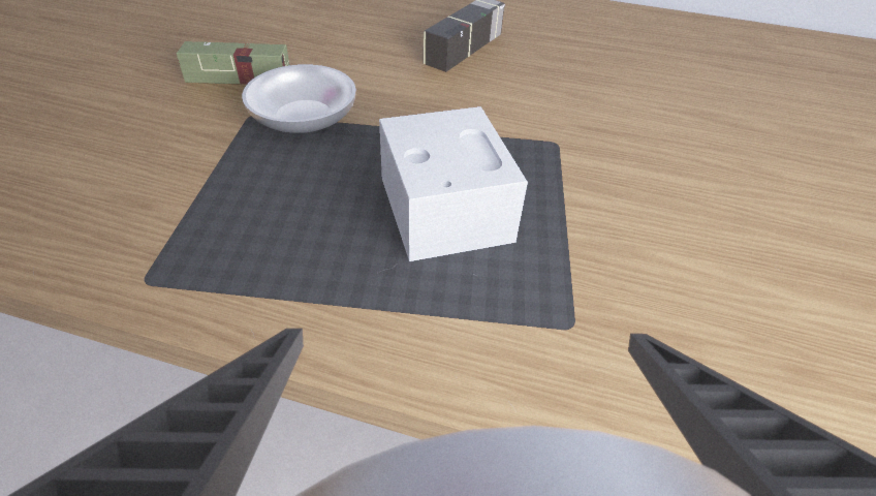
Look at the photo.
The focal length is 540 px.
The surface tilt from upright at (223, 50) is 88 deg.
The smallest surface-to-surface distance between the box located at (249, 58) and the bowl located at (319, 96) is 0.015 m.
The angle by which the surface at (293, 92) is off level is 33 deg.
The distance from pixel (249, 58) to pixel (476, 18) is 0.237 m.
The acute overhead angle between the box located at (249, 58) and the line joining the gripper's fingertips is 0 deg.
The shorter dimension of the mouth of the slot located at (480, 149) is 0.020 m.
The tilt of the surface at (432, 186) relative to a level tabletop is 0 deg.
